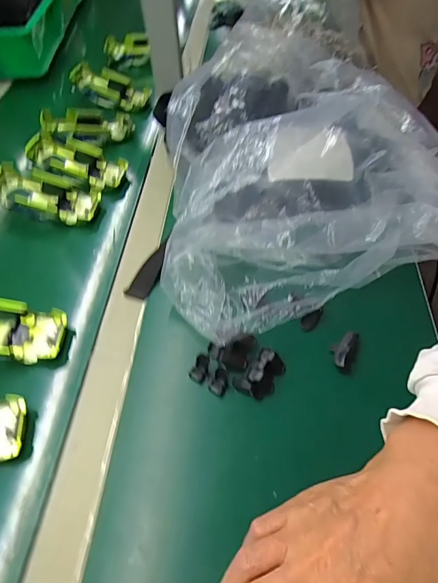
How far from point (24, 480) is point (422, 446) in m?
0.31

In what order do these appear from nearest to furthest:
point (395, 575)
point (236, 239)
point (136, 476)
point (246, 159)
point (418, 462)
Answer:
point (395, 575) < point (418, 462) < point (136, 476) < point (246, 159) < point (236, 239)

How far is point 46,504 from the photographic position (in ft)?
0.99

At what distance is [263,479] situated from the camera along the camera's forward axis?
31.1cm

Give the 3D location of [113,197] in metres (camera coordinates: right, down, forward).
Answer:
(-0.149, -0.133, 0.537)

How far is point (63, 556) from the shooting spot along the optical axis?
280 millimetres

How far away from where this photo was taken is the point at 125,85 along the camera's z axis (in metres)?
0.68

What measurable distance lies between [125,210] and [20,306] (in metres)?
0.19

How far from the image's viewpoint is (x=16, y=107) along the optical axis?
0.73 m

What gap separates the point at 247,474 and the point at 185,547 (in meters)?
0.07

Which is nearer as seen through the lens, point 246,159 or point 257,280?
point 246,159

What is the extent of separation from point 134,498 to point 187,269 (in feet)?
0.68

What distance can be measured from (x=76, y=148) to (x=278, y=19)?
39.1 cm

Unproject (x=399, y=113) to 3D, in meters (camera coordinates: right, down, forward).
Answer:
(0.204, -0.202, 0.430)

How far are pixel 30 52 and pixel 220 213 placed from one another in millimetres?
649

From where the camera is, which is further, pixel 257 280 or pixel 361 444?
pixel 257 280

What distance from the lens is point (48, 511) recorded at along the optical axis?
0.30m

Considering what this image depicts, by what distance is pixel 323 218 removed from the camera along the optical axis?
386 millimetres

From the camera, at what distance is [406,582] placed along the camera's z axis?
0.651 feet

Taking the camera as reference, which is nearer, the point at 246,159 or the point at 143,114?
the point at 246,159

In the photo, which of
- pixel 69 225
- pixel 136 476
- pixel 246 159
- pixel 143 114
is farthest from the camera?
pixel 143 114

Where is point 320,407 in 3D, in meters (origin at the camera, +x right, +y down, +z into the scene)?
(0.094, 0.107, 0.349)

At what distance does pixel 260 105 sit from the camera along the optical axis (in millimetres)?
483
